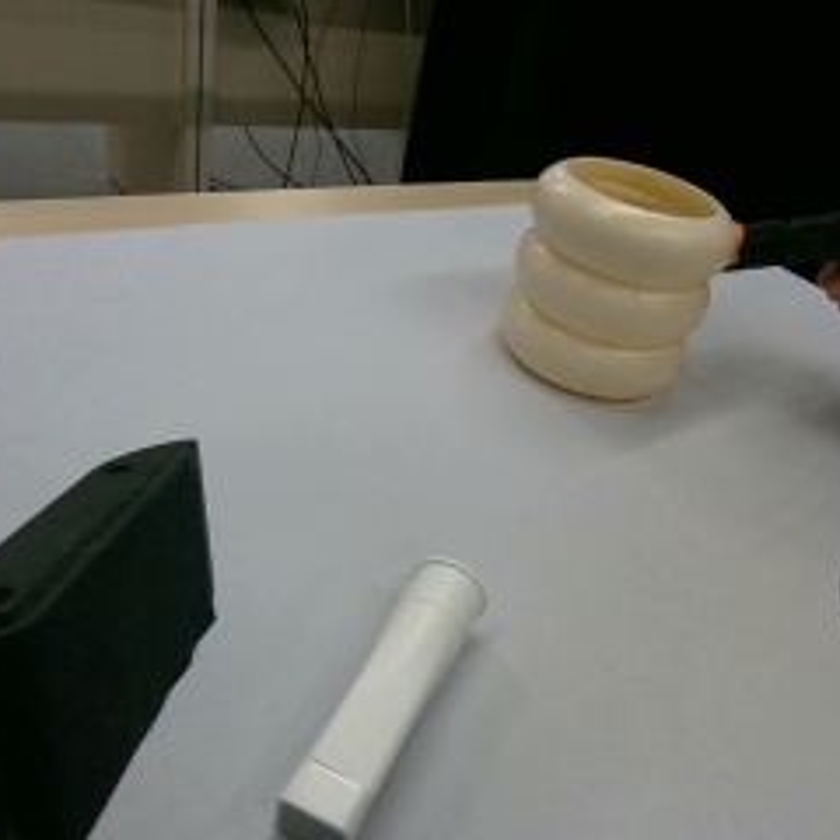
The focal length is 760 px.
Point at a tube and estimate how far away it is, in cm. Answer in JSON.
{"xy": [386, 712], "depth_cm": 20.3}
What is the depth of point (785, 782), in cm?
23.7
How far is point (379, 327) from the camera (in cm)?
41.5
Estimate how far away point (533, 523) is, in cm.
31.1
